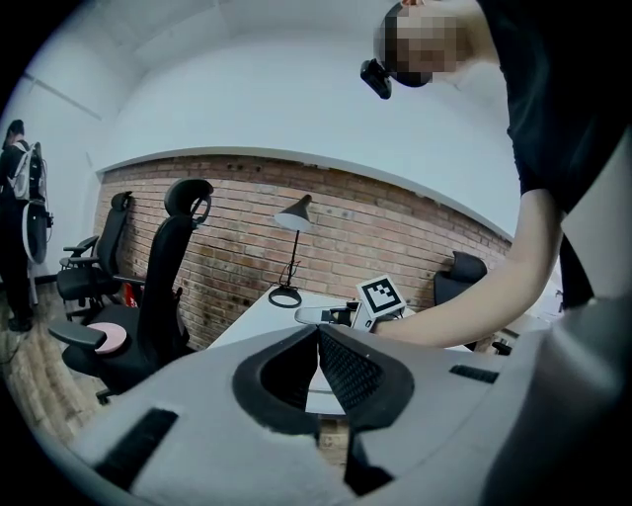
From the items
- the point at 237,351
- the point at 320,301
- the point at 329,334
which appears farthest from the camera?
the point at 320,301

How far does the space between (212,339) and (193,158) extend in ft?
4.039

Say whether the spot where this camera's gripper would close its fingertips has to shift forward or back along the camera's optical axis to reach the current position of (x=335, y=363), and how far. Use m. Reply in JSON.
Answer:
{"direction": "back", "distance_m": 0.028}

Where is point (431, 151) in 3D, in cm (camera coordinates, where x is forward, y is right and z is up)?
(65.2, 67.5, 59.1)

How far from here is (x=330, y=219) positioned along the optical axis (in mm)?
784

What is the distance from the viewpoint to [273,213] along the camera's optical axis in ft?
2.541

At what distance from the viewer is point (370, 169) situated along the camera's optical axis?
0.661 m

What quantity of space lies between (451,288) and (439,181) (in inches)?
24.79

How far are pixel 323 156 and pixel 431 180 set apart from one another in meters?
0.599

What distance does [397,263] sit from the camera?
2.622 ft

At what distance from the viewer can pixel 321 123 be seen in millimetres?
630

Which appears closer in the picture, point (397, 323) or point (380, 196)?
point (397, 323)

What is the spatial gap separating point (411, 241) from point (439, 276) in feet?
0.886

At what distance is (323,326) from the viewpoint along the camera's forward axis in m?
0.100

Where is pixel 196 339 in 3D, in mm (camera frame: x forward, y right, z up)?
(777, -837, -610)

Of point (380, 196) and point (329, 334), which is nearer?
point (329, 334)

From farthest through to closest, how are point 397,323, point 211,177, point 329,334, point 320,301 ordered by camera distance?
1. point 211,177
2. point 320,301
3. point 397,323
4. point 329,334

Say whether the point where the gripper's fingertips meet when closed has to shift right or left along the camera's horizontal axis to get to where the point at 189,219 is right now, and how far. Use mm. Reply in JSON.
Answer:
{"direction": "left", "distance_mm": 484}

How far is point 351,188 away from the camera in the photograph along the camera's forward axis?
78.3 centimetres

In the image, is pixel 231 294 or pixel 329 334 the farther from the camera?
pixel 231 294

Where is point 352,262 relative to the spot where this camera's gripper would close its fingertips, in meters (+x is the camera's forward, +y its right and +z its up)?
(0.682, 0.184, -0.005)

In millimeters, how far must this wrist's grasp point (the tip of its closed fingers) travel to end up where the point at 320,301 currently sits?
607

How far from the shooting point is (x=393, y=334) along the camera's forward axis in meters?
0.199

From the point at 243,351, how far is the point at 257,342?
0.039 ft

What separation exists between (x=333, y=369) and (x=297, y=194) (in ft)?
2.637

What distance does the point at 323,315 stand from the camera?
0.247m

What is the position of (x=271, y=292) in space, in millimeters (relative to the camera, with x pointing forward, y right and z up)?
(654, -209, -185)
